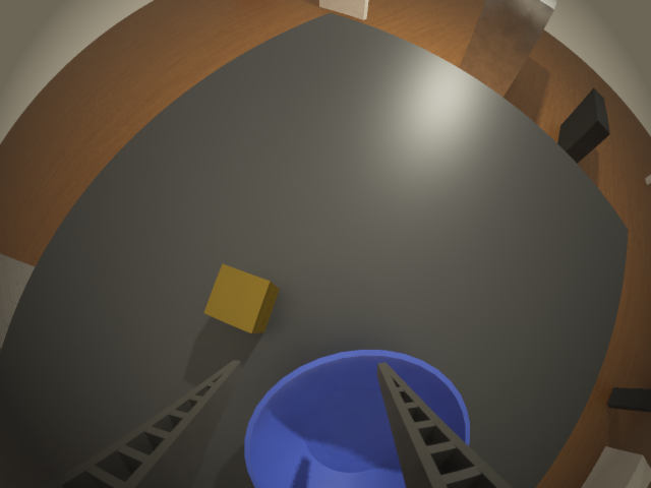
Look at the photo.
Between the cube seen at 242,300 and the spot at pixel 570,181, the nearer to the camera turns out to be the cube seen at 242,300.
Between the bowl seen at 341,422 and the spot at pixel 209,48, the nearer to the camera turns out to be the bowl seen at 341,422.
Between the spot at pixel 393,211 and the spot at pixel 339,116, the nearer to the camera turns out to be the spot at pixel 393,211.
Between the spot at pixel 589,315 and the spot at pixel 576,391, the nearer to the camera turns out to be the spot at pixel 576,391.
From the viewpoint of this photo, the spot at pixel 150,323 is 16 centimetres away.
